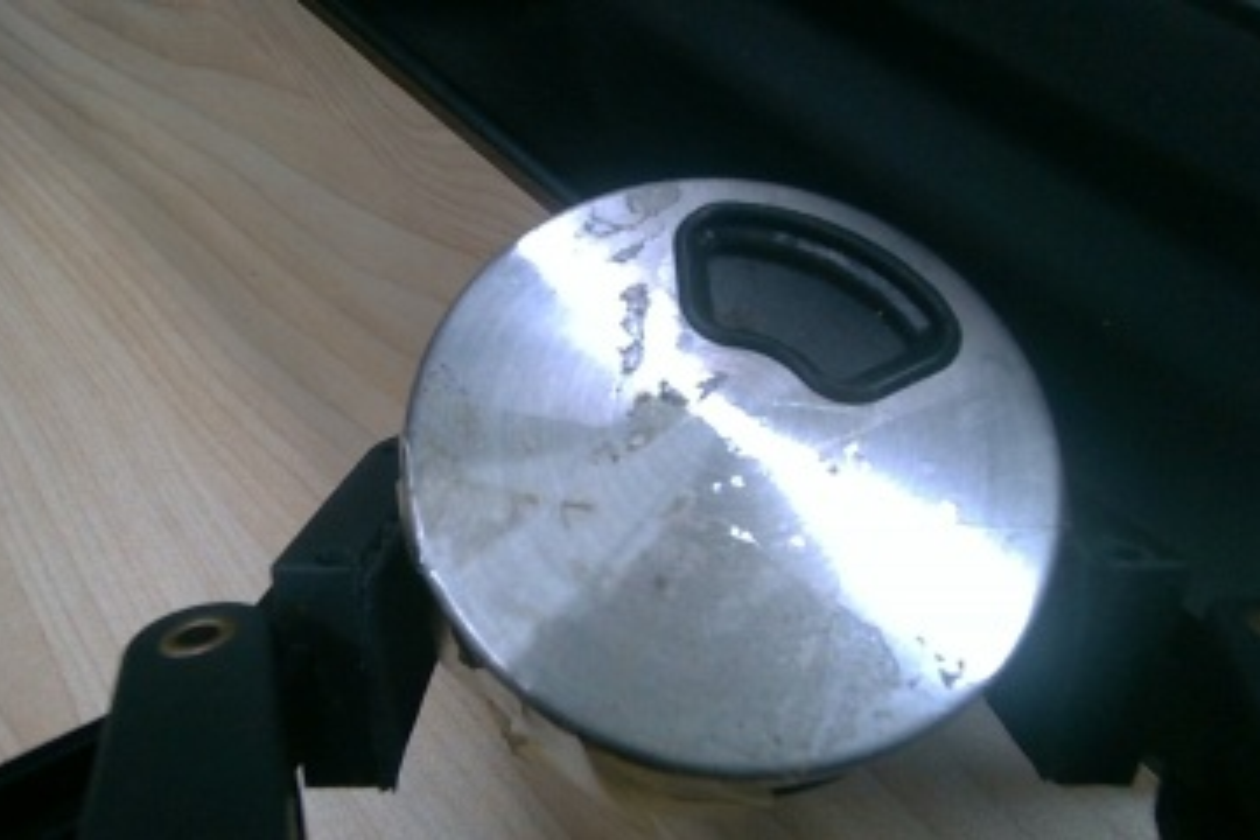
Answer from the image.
Looking at the picture, what's the actual width of the silver lid, in mm? Digits only.

61

How far does the camera sit from the silver lid, in mm? Digits only.

68

